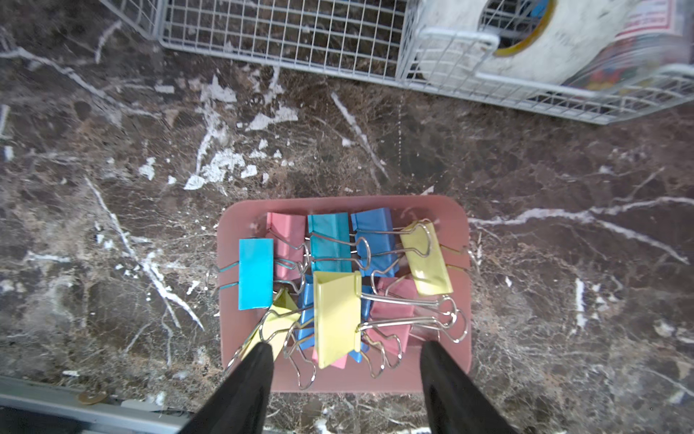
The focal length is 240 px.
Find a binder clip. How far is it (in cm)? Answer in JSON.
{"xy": [329, 226], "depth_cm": 19.3}
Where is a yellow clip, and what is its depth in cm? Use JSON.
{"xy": [336, 286], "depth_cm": 15.6}
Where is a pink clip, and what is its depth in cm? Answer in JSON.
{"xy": [285, 225], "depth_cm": 19.4}
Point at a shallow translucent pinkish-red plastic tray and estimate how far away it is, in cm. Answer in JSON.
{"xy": [247, 223], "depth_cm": 19.5}
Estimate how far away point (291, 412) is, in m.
0.221
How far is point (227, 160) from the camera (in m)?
0.220
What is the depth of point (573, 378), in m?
0.211
